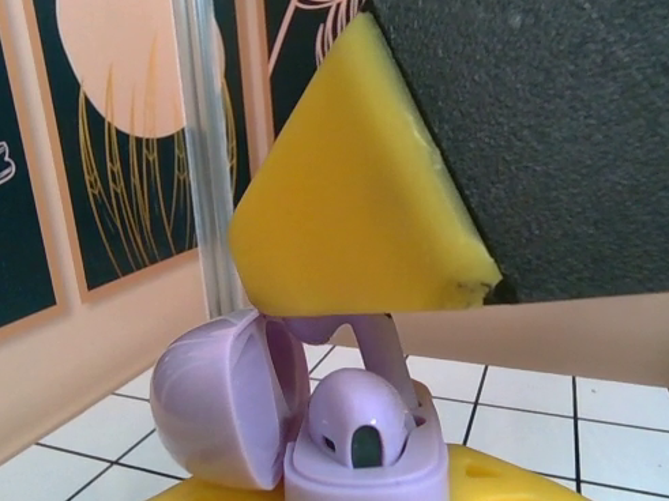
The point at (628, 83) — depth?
5.1 centimeters

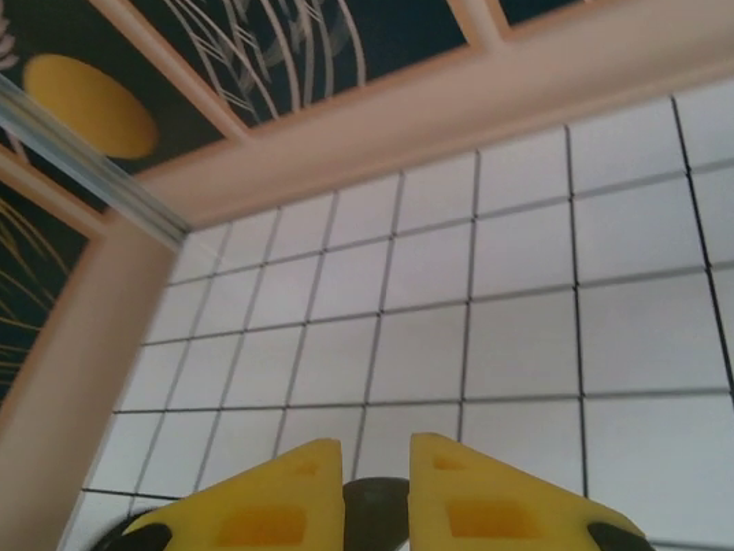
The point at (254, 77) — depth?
63.4 centimeters

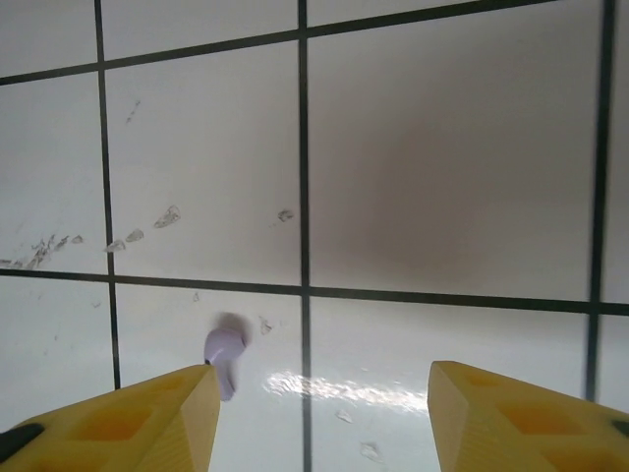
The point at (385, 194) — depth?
14.3 centimeters

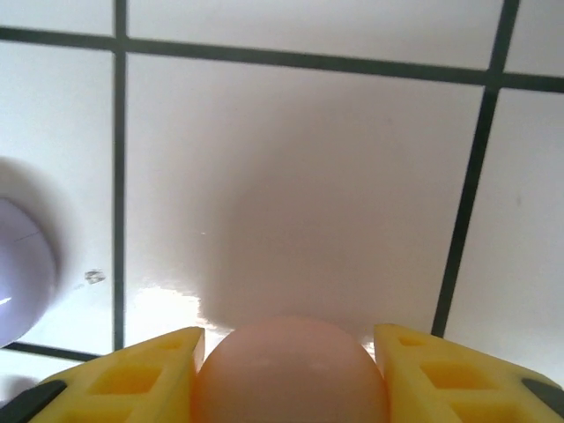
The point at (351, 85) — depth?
9.1 centimeters

